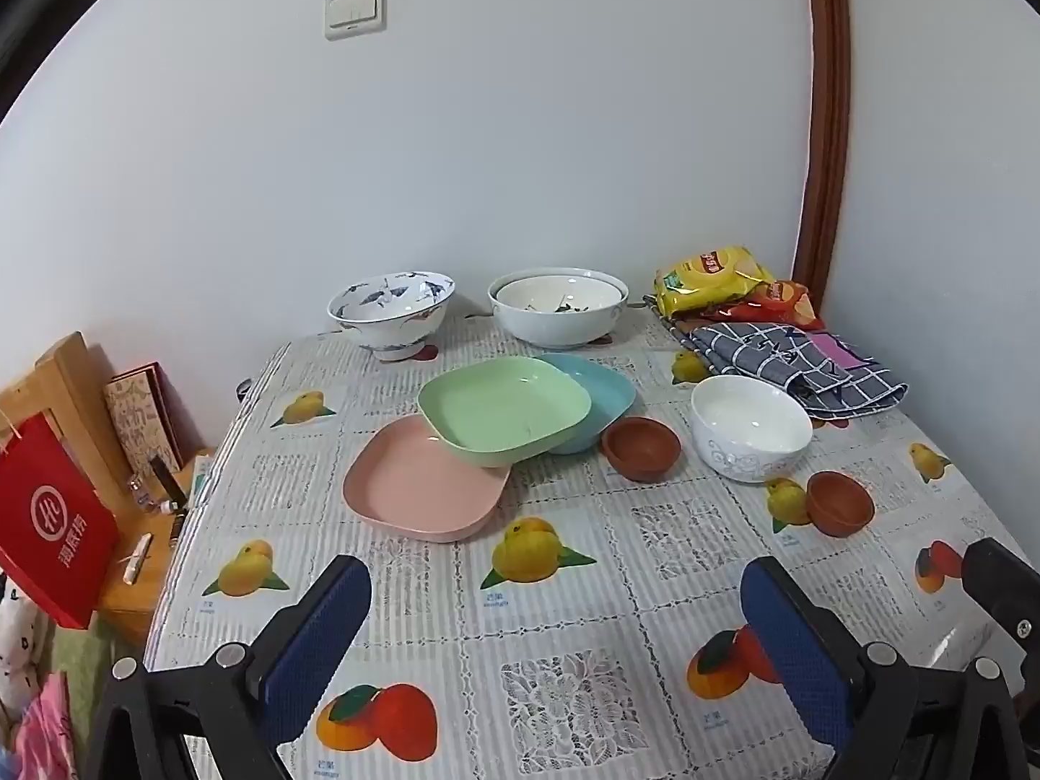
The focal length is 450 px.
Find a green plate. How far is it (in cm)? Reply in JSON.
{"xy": [498, 411], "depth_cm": 41.5}
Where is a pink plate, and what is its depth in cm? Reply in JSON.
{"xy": [405, 483], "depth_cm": 38.1}
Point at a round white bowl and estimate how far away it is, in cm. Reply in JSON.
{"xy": [393, 327], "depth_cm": 50.2}
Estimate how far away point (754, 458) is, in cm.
34.2
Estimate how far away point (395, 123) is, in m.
0.495
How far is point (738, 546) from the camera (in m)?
0.332
